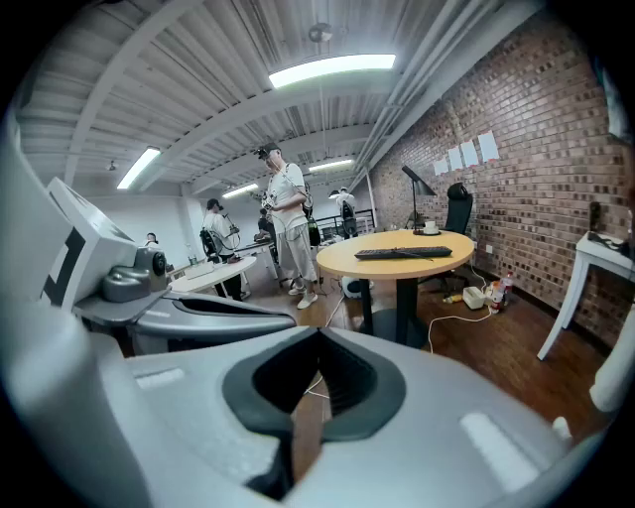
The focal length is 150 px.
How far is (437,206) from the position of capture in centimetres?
213.6

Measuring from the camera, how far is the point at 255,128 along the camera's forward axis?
7.898 feet

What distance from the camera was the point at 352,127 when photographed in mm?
2948

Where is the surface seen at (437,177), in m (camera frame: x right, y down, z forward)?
(1.932, -1.217, 1.914)

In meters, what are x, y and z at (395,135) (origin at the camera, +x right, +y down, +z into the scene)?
(1.762, -2.667, 2.698)

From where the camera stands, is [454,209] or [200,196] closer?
[454,209]

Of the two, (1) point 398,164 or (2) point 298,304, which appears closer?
(2) point 298,304

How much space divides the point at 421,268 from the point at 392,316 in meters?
1.045

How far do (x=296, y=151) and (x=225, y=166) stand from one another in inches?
78.84

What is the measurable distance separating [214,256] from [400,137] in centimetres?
422.8

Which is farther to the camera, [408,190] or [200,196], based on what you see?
[200,196]

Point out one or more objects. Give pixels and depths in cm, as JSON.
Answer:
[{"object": "keyboard", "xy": [403, 253], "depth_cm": 63.4}]

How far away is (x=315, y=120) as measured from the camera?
2.592 meters

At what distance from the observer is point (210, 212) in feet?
6.319

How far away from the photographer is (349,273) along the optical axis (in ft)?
2.089

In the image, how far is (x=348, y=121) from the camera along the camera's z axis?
8.969ft

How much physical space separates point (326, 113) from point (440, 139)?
213.6 cm

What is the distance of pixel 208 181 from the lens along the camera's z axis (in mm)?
3545
